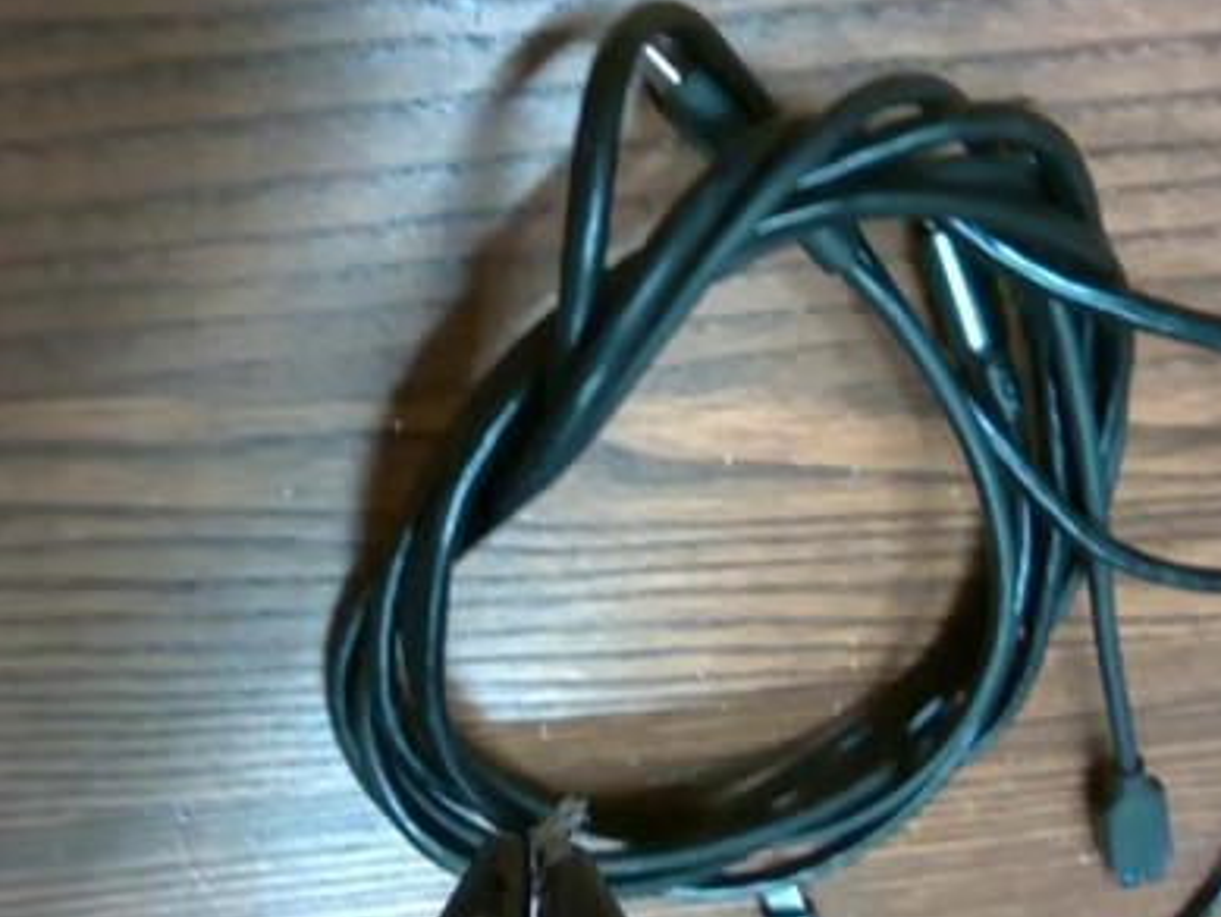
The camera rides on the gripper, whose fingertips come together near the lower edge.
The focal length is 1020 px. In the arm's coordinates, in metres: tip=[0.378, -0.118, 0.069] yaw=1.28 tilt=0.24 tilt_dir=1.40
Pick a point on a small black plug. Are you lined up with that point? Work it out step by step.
Small black plug: at (1134, 840)
Going straight down, the gripper lands at: (447, 595)
Gap right in the picture ~ 0.154 m
Gap up in the picture ~ -0.084 m
Picture right, in the arm's axes = (cos(yaw), sin(yaw)) = (cos(1.28), sin(1.28)) = (0.287, 0.958)
Picture up, in the arm's axes = (-sin(yaw), cos(yaw)) = (-0.958, 0.287)
Move = gap right * picture right + gap up * picture up = 0.154 * (0.287, 0.958) + (-0.084) * (-0.958, 0.287) = (0.125, 0.123) m
Goal = tip + move = (0.378, -0.118) + (0.125, 0.123) = (0.503, 0.005) m
Distance to move = sqrt(0.125**2 + 0.123**2) = 0.175 m
Lined up (within 0.02 m)? 0.175 >= 0.02, so no
